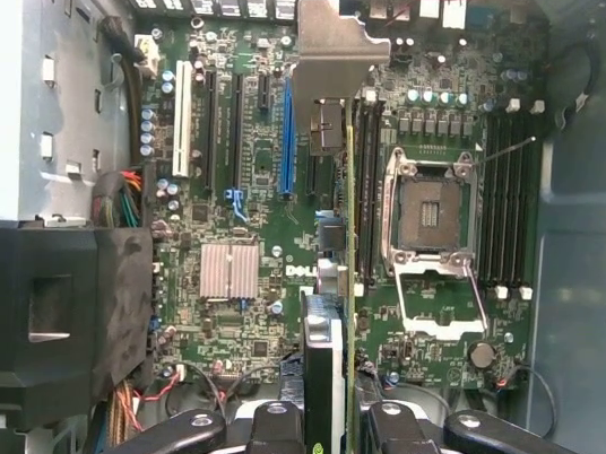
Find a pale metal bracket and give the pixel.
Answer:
(322, 36)

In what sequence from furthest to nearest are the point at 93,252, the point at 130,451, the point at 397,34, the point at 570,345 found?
1. the point at 397,34
2. the point at 570,345
3. the point at 93,252
4. the point at 130,451

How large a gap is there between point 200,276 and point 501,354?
25.4cm

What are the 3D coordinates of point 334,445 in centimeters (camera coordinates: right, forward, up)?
(0.9, 12.4, -6.2)

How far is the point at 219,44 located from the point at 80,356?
0.25 m

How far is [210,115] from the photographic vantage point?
1.129ft

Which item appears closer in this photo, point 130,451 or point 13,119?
point 130,451

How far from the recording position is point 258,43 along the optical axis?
1.149 ft

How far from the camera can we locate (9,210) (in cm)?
20.2

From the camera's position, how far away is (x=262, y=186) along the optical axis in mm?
352

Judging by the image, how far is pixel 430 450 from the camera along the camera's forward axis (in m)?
0.09

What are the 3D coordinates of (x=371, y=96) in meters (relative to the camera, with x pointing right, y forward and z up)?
(0.051, 0.336, 0.098)

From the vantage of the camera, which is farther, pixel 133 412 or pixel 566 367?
pixel 566 367

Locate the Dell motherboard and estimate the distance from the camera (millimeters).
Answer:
(206, 335), 350 millimeters

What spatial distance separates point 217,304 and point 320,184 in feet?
0.41

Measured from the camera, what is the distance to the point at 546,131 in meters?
0.36

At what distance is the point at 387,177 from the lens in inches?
13.95

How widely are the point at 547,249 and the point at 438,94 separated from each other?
0.493 ft

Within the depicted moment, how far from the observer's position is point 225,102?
0.35 m
